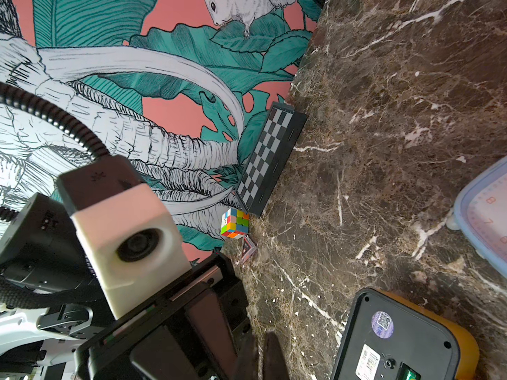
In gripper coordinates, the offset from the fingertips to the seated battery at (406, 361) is 13 centimetres right, 12 centimetres down and 7 centimetres forward.
